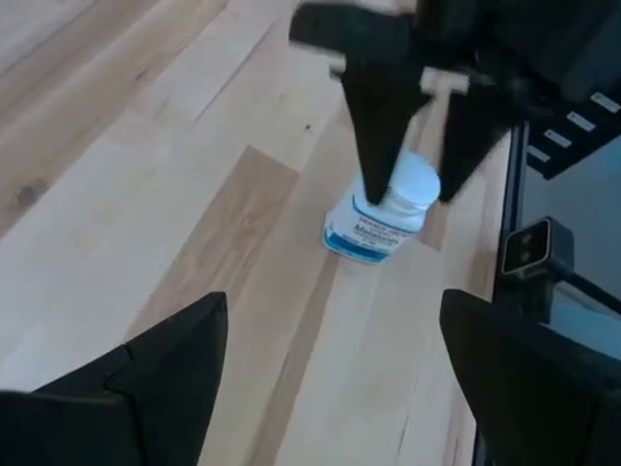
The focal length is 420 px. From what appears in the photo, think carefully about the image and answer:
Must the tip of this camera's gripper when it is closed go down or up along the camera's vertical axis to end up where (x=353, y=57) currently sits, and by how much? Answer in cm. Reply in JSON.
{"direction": "up", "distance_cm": 9.4}

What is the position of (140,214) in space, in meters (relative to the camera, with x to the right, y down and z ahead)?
(-0.110, -0.012, 0.267)

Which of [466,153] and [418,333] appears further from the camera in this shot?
[418,333]

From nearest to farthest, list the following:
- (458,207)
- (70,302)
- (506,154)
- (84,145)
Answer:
(70,302) < (84,145) < (458,207) < (506,154)

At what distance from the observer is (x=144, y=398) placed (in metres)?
0.060

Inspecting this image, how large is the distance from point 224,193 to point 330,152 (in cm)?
10.4

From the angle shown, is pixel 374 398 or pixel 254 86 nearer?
pixel 374 398

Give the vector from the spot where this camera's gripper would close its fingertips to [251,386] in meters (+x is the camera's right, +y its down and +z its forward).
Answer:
(-0.041, 0.070, 0.136)

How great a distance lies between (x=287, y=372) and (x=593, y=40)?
0.223 meters

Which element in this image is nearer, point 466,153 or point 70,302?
point 70,302

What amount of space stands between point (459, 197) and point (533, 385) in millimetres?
336

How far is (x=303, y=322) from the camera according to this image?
276 millimetres

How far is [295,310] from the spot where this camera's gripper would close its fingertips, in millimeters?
171

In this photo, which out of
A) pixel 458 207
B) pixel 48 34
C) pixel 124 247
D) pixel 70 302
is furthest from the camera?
pixel 458 207

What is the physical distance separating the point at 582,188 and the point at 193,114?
2113mm

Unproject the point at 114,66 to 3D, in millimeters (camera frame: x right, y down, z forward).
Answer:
(-149, -126, 312)

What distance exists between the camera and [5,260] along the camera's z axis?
226 millimetres

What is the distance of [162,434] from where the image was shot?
0.066 metres

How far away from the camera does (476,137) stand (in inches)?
10.27

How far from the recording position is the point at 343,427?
0.834ft

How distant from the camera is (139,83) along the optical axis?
1.025 feet

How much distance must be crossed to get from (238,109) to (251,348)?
0.190 metres

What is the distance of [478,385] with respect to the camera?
8.9 centimetres

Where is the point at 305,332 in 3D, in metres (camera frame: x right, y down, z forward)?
(-0.003, 0.065, 0.274)

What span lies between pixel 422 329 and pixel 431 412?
0.185 feet

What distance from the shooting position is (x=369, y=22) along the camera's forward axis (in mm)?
173

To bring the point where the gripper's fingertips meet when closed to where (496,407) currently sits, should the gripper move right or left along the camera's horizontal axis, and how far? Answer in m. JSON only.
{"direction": "right", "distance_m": 0.030}
